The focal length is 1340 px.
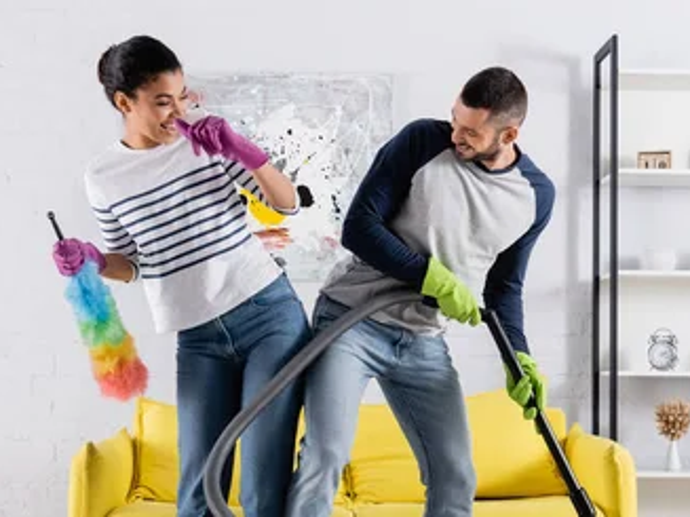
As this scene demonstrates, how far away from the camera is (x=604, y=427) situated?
4.84 meters

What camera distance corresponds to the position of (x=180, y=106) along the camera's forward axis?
259 centimetres

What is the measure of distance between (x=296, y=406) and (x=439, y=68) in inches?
93.4

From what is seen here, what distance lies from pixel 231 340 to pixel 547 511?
1691 mm

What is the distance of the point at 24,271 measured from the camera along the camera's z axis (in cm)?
480

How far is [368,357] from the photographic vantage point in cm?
275

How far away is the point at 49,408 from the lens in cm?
481

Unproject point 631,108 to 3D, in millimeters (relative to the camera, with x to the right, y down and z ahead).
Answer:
(1035, -540, 4823)

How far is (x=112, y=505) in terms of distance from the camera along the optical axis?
407cm

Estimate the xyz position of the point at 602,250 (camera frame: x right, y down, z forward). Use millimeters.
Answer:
(935, -31, 4860)

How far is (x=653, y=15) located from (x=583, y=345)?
122 centimetres

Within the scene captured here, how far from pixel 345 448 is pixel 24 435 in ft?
7.94

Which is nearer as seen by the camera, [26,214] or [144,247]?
[144,247]

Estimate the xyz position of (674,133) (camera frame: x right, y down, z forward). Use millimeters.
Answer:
(1188, -449, 4825)

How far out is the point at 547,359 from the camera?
482 centimetres

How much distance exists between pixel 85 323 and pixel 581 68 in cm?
245

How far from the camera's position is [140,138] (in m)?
2.67

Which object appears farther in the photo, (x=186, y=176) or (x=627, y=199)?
(x=627, y=199)

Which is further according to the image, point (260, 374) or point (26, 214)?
point (26, 214)

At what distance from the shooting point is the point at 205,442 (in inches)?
105

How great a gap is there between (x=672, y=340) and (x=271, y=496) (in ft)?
8.14
